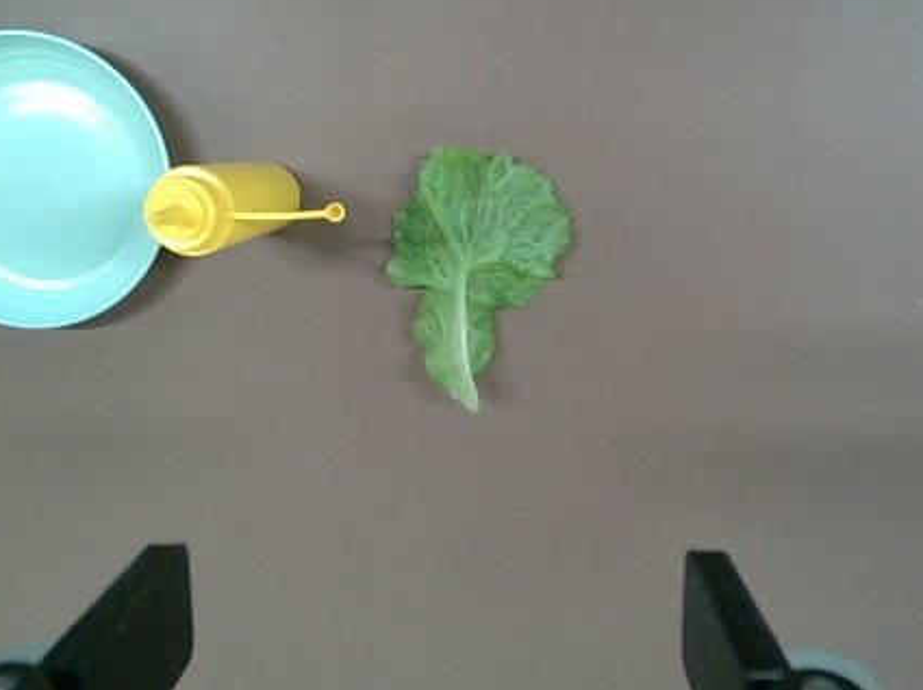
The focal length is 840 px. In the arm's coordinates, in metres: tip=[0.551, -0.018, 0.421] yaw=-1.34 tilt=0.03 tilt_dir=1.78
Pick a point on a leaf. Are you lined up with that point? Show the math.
Leaf: at (483, 233)
Where the gripper would land: (498, 281)
Gap right in the picture ≈ -0.009 m
Gap up in the picture ≈ 0.034 m
Picture right, in the arm's axes = (cos(yaw), sin(yaw)) = (cos(-1.34), sin(-1.34)) = (0.229, -0.973)
Picture up, in the arm's axes = (-sin(yaw), cos(yaw)) = (0.973, 0.229)
Move = gap right × picture right + gap up × picture up = -0.009 × (0.229, -0.973) + 0.034 × (0.973, 0.229) = (0.031, 0.017) m
Target = tip + move = (0.551, -0.018) + (0.031, 0.017) = (0.582, -0.001) m
Length of the move = √(0.031² + 0.017²) = 0.035 m
Lined up (within 0.02 m)? 0.035 ≥ 0.02, so no
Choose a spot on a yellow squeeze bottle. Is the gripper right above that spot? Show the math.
Yellow squeeze bottle: at (213, 207)
Where the gripper would land: (498, 281)
Gap right in the picture ≈ -0.142 m
Gap up in the picture ≈ 0.060 m
Picture right, in the arm's axes = (cos(yaw), sin(yaw)) = (cos(-1.34), sin(-1.34)) = (0.229, -0.973)
Picture up, in the arm's axes = (-sin(yaw), cos(yaw)) = (0.973, 0.229)
Move = gap right × picture right + gap up × picture up = -0.142 × (0.229, -0.973) + 0.060 × (0.973, 0.229) = (0.026, 0.152) m
Target = tip + move = (0.551, -0.018) + (0.026, 0.152) = (0.577, 0.134) m
Length of the move = √(0.026² + 0.152²) = 0.154 m
Lined up (within 0.02 m)? 0.154 ≥ 0.02, so no
